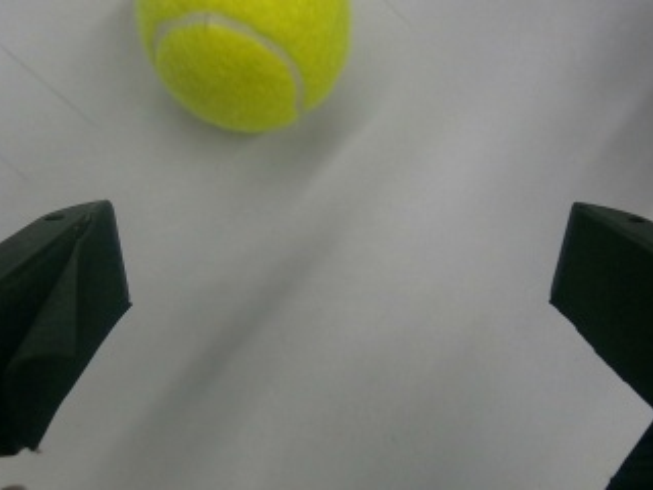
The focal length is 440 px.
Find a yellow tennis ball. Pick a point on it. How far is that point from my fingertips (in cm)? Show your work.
Where the fingertips would meet: at (340, 226), depth ≈ 10.8 cm
Yellow tennis ball: at (249, 56), depth ≈ 12.2 cm
Forward = object depth - fingertip depth = 12.2 - 10.8 = 1.4 cm
Right of the fingertips ≈ -2.4 cm
Down from the fingertips ≈ -4.7 cm
Straight-line distance = sqrt(forward^2 + right^2 + down^2) = sqrt(1.4^2 + (-2.4)^2 + (-4.7)^2) = 5.5 cm
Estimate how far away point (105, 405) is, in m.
0.168
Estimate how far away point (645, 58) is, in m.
0.213
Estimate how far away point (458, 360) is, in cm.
19.5
